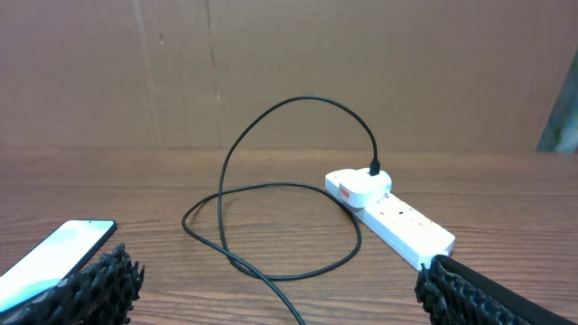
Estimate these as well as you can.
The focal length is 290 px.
Query: Left or right of the gripper: the phone at (57, 258)?
Result: left
